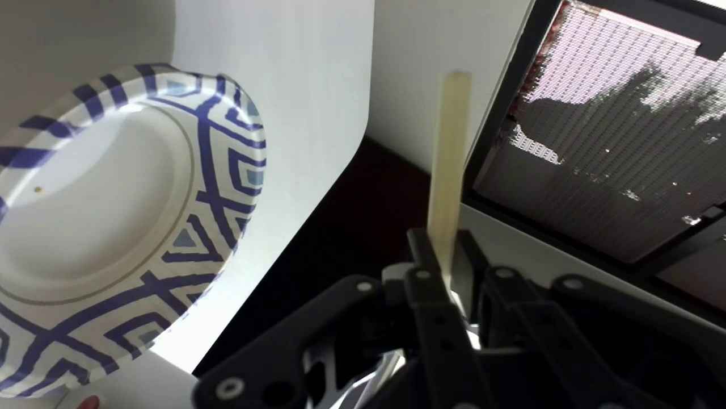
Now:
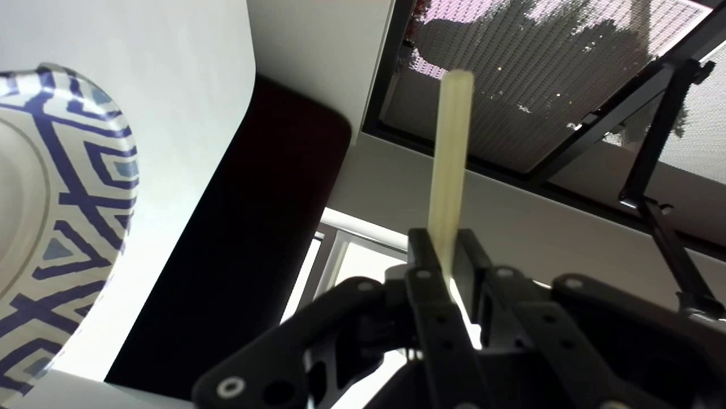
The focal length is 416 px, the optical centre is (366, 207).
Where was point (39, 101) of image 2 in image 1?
[208, 106]
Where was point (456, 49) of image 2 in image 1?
[562, 127]
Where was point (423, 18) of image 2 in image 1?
[529, 96]
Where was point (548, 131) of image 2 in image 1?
[659, 221]
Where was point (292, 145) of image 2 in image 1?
[383, 202]
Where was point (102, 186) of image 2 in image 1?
[232, 190]
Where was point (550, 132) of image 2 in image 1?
[661, 223]
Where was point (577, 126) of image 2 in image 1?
[695, 220]
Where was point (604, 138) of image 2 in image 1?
[724, 239]
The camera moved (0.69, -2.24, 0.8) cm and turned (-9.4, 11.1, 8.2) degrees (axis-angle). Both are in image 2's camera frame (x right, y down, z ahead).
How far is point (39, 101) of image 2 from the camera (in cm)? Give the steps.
Same point in image 1: (208, 106)
Lens distortion: small
Corrected for the turn = (208, 106) rotated by (9.4, -11.1, -8.2) degrees = (74, 49)
Shift in y = 49 − 101 = -52 px
Pixels from centre = 49 − 207 = -158 px
Depth = (focal length × move down − pixels from centre × move ahead) ÷ shift = (416 × (-2.24) − (-158) × 0.8) ÷ (-52) = (-931.84 − (-126.4)) ÷ (-52) = -805.44 ÷ (-52) = 15.5 cm
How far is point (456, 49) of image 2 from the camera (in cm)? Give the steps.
Same point in image 1: (562, 127)
Lens distortion: small
Corrected for the turn = (562, 127) rotated by (9.4, -11.1, -8.2) degrees = (460, 40)
Shift in y = 40 − 49 = -9 px, too small to triangulate
Estimated depth ≈ 85.6 cm
